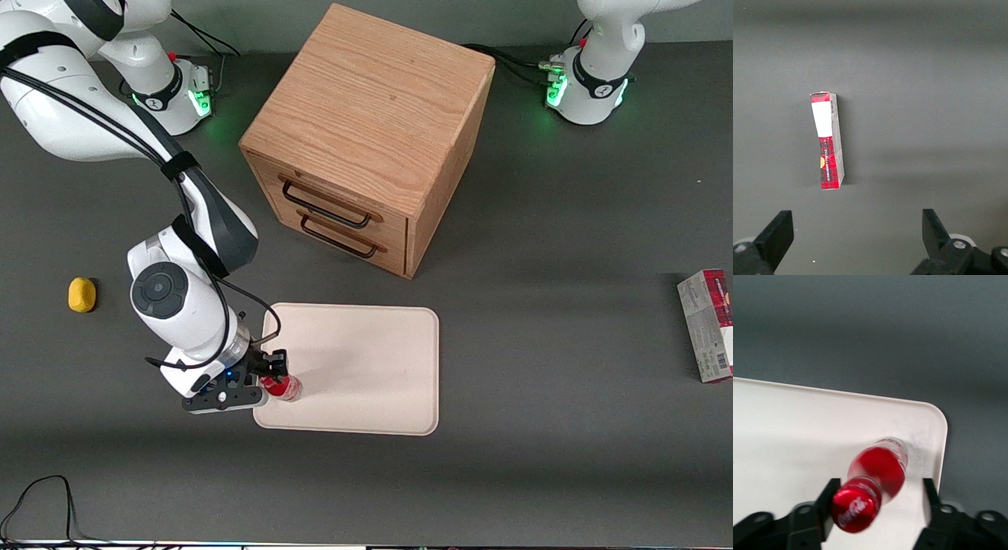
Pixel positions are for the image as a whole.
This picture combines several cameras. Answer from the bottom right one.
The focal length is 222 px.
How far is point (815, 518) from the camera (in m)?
0.10
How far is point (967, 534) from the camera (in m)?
0.10
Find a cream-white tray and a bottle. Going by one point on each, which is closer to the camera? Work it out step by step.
Cream-white tray: pixel (775, 430), depth ~ 32.1 cm
Bottle: pixel (878, 472), depth ~ 18.5 cm
Compare the depths: 18.5 < 32.1
Closer: bottle
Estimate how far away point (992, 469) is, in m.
0.29
